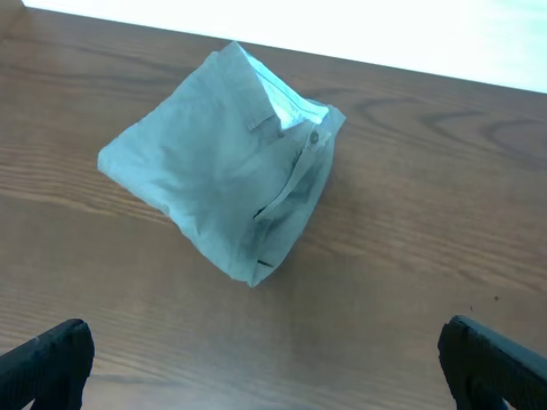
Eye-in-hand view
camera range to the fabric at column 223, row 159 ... 20 inches.
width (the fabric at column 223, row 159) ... 10 inches.
